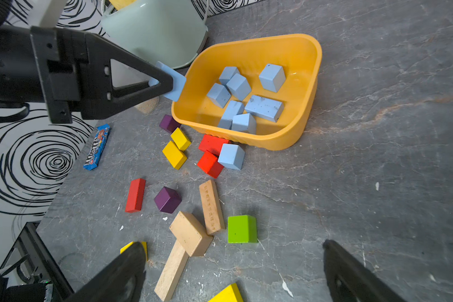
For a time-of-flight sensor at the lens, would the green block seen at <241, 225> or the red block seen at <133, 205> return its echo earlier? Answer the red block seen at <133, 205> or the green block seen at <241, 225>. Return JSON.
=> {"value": "the green block"}
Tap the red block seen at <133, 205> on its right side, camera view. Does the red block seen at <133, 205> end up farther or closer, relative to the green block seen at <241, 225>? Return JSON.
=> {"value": "farther"}
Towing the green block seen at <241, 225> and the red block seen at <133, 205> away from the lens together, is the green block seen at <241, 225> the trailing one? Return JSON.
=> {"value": "yes"}
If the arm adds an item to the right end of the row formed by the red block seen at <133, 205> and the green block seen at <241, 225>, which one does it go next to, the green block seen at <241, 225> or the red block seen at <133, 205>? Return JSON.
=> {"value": "the green block"}
